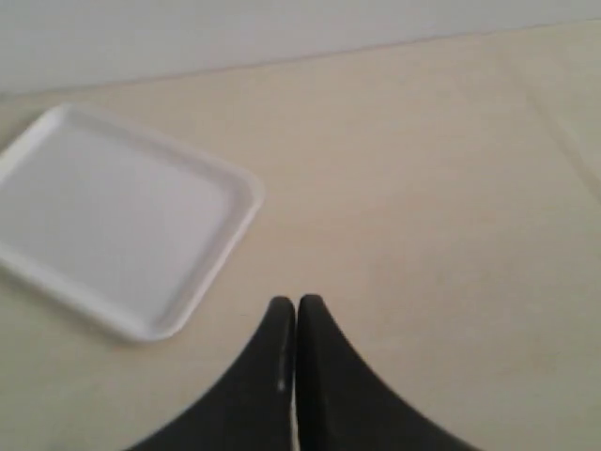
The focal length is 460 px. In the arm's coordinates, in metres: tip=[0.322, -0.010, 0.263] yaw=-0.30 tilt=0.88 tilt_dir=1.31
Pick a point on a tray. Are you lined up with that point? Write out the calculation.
Tray: at (113, 215)
Going straight down, the gripper lands at: (304, 426)
Gap right in the picture ≈ -0.187 m
Gap up in the picture ≈ 0.185 m
Picture right, in the arm's axes = (cos(yaw), sin(yaw)) = (cos(-0.30), sin(-0.30)) = (0.955, -0.296)
Picture up, in the arm's axes = (-sin(yaw), cos(yaw)) = (0.296, 0.955)
Move = gap right * picture right + gap up * picture up = -0.187 * (0.955, -0.296) + 0.185 * (0.296, 0.955) = (-0.124, 0.232) m
Goal = tip + move = (0.322, -0.010) + (-0.124, 0.232) = (0.198, 0.222) m
Distance to move = sqrt((-0.124)^2 + 0.232^2) = 0.263 m
Lined up (within 0.02 m)? 0.263 >= 0.02, so no
